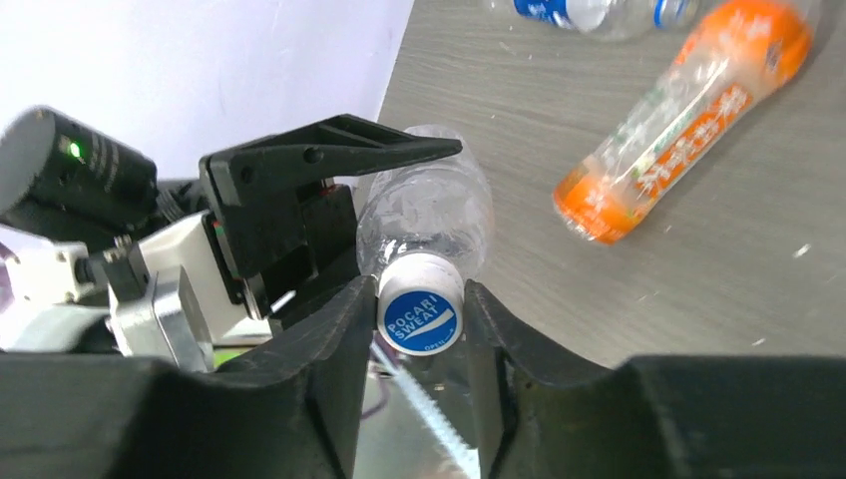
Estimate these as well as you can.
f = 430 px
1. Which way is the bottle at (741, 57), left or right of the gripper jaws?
Hmm, right.
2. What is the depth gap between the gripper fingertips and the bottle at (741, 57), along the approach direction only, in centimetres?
Approximately 16.0 cm.
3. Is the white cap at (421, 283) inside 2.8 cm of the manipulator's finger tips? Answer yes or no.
yes
